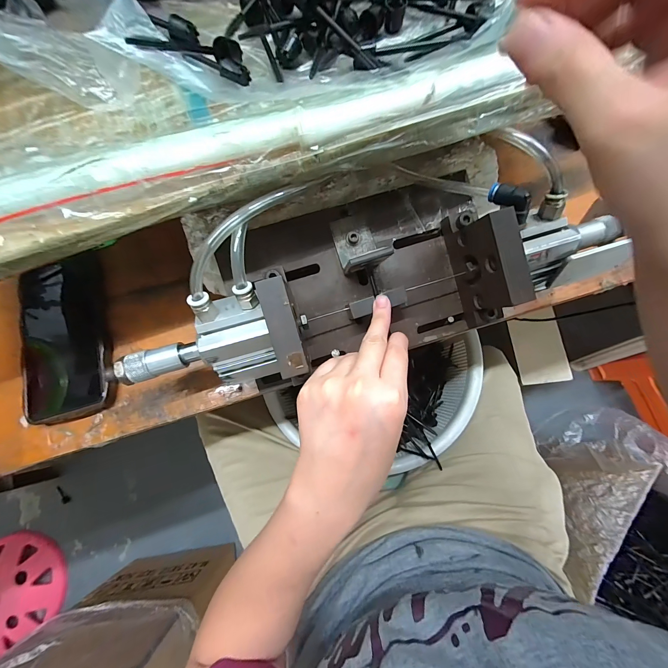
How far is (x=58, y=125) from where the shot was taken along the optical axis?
20.1 centimetres

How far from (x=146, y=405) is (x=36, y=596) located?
1.129m

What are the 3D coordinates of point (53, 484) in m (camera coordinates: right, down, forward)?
(-0.887, 0.476, 0.922)

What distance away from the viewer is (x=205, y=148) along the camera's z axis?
176mm

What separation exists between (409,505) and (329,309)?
0.297m

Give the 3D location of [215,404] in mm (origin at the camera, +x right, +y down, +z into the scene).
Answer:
(-119, 71, 292)

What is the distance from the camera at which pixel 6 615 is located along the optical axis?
2.719ft

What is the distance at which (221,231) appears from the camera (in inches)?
7.43

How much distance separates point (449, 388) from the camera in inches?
20.91

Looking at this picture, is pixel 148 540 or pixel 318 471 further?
pixel 148 540

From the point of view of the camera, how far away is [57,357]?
1.355 ft

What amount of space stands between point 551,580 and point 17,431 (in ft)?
1.889

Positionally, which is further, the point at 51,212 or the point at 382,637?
the point at 382,637

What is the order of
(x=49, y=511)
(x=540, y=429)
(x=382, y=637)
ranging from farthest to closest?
(x=49, y=511) > (x=540, y=429) > (x=382, y=637)

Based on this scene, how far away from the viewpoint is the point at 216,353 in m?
0.211

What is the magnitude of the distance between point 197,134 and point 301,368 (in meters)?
0.158

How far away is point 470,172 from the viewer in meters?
0.298

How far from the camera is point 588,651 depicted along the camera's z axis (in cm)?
16.0

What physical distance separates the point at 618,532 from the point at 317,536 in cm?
61.3

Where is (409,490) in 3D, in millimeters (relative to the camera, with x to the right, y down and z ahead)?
(106, 220, 409)

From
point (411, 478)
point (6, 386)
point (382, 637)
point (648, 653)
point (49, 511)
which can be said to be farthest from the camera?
point (49, 511)

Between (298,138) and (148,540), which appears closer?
(298,138)

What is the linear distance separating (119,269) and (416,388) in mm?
434
